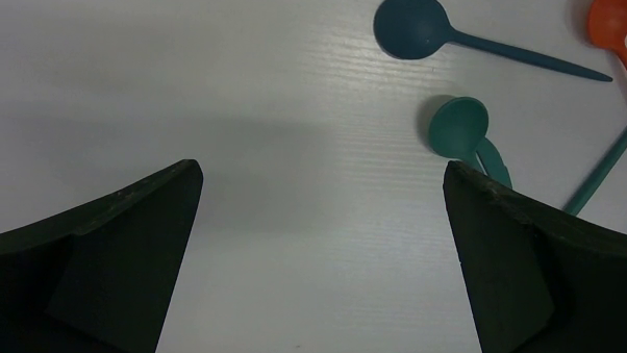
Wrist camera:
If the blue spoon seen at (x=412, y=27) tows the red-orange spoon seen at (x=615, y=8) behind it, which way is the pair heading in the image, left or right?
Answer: Left.
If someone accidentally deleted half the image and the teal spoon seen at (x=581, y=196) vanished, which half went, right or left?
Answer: Right.
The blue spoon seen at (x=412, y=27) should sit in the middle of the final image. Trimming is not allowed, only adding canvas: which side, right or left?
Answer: Right.
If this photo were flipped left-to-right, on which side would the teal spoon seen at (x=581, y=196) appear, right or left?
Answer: Left.
